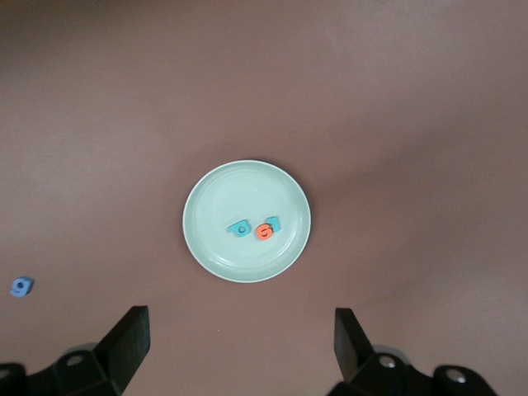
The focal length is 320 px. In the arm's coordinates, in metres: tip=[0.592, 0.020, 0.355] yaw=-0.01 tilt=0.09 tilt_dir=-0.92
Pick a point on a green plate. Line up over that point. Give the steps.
Green plate: pixel (246, 212)
Spot straight below the gripper: (245, 196)
Error right in the image ≈ 0.001 m
Error up in the image ≈ -0.026 m
Image right, in the arm's axes = (cos(yaw), sin(yaw)) = (cos(-0.01), sin(-0.01)) = (1.000, -0.010)
Image up, in the arm's axes = (-sin(yaw), cos(yaw)) = (0.010, 1.000)
Move = error right * image right + error up * image up = 0.001 * (1.000, -0.010) + (-0.026) * (0.010, 1.000) = (0.001, -0.026) m
New position = tip + move = (0.592, 0.020) + (0.001, -0.026) = (0.593, -0.006) m
Length of the move = sqrt(0.001^2 + (-0.026)^2) = 0.026 m
Lined up before moving (within 0.02 m)? 0.026 >= 0.02, so no
